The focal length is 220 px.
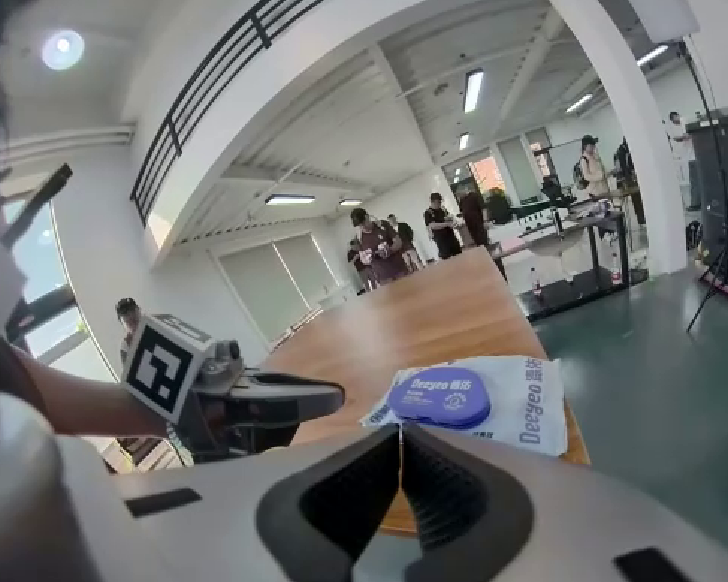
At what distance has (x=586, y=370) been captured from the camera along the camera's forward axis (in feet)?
2.531

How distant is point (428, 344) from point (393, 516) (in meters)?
0.281

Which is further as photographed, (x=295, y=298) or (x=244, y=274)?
(x=295, y=298)

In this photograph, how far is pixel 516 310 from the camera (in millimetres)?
333

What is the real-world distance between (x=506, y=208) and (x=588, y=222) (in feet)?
14.673

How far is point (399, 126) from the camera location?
10.530 feet

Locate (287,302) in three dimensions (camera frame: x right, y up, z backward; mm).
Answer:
(-1785, -260, -5250)

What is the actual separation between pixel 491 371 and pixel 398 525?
17.1 centimetres

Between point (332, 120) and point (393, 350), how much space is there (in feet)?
10.152

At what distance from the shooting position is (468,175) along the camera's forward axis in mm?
4874

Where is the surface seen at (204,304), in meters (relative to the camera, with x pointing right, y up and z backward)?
(-2.753, -0.177, -3.567)

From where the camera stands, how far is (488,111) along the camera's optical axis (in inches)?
136.72

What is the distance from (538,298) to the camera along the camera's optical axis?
1482mm

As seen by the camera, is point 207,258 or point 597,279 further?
point 207,258

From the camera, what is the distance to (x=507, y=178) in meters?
4.568

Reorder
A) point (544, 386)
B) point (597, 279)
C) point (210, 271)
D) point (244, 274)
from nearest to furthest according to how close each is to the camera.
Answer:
point (544, 386)
point (597, 279)
point (210, 271)
point (244, 274)

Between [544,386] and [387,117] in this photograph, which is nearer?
[544,386]

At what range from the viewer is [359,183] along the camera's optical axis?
16.418ft

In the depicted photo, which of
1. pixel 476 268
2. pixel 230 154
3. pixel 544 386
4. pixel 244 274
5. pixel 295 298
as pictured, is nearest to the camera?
pixel 544 386

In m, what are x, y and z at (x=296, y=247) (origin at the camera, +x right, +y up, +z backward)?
(-1.734, 1.122, -5.817)

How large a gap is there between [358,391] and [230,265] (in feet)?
15.715

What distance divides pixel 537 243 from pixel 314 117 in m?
2.637

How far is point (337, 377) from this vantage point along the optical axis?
1.478ft
